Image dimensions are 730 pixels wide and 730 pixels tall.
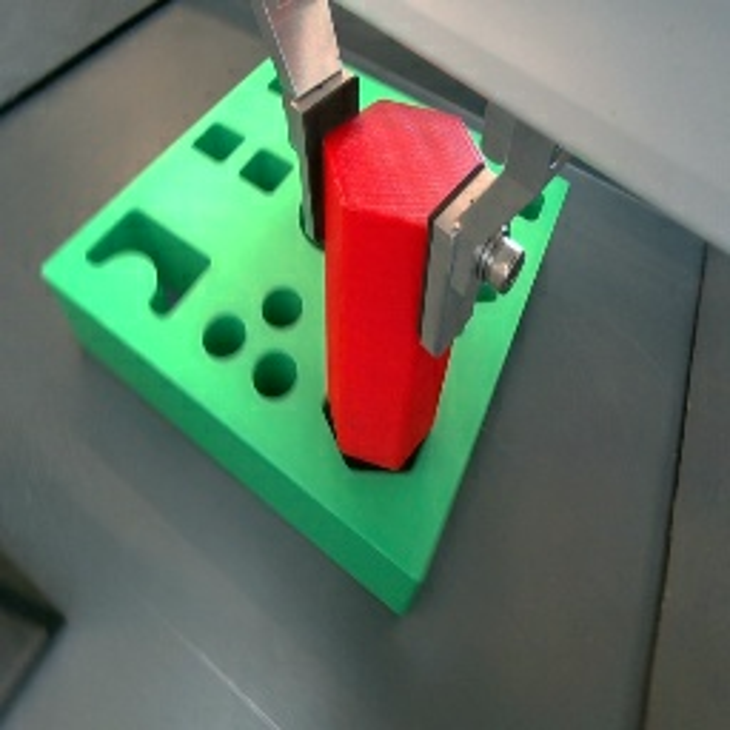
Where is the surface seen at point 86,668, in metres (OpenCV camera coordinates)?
(-0.121, 0.102, 0.198)

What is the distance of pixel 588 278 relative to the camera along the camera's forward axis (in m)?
0.33

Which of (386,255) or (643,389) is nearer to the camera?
(386,255)

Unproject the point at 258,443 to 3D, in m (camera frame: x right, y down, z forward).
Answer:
(-0.043, 0.026, 0.196)

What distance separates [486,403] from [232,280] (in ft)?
0.45

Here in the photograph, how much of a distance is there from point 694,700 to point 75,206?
16.71 inches

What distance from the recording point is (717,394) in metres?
0.27

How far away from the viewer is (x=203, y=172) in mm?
273

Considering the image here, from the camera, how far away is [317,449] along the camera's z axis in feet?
0.65

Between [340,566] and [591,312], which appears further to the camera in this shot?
[591,312]

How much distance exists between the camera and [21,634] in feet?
0.62

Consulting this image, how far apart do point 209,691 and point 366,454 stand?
0.11m

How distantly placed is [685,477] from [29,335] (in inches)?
15.61

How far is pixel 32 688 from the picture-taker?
0.634 feet

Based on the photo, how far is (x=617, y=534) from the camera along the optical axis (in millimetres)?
243

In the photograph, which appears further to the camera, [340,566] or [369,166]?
[340,566]

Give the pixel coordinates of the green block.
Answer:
(172, 300)

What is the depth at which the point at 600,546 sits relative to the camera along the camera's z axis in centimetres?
24.0
